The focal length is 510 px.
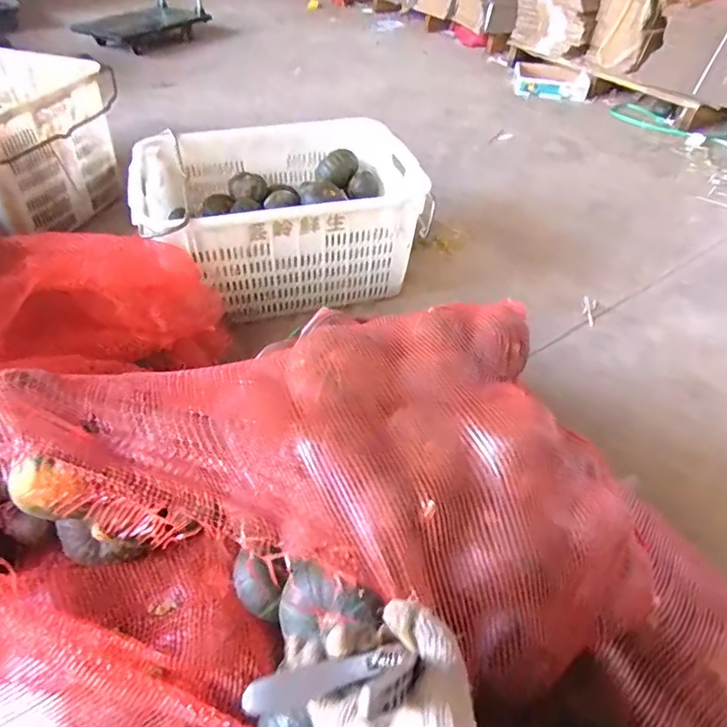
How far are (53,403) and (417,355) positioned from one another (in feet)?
1.27

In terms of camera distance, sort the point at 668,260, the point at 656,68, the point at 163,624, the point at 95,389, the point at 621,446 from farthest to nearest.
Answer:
the point at 656,68 → the point at 668,260 → the point at 621,446 → the point at 95,389 → the point at 163,624

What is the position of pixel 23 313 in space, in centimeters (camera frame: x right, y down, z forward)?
(-52.6, -7.7, 79.0)

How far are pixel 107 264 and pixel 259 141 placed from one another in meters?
0.61

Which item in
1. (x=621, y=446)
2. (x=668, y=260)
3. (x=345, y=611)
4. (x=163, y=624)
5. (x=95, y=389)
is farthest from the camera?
(x=668, y=260)

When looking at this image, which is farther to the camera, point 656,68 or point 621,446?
point 656,68

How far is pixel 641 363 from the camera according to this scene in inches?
44.57

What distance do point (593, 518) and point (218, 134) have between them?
1.21 meters

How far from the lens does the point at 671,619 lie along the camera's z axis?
567 millimetres

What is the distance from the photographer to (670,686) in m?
0.53

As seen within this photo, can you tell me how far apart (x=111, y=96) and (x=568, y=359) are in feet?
4.47

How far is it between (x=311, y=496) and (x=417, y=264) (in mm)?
958

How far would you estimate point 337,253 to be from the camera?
1092 millimetres

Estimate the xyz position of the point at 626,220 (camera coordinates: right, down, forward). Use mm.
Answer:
(795, -433, 1547)

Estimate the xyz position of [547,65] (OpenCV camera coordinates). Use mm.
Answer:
(778, -1261, 2163)

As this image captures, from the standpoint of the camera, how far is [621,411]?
3.571 ft

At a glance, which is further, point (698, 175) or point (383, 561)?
point (698, 175)

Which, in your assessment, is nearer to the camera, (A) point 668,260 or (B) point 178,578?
(B) point 178,578

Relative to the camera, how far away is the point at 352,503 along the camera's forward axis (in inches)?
18.35

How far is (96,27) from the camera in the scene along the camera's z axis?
2.18m

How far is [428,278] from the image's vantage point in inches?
51.13

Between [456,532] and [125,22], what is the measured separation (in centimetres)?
256.7

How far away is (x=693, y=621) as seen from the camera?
0.57 m
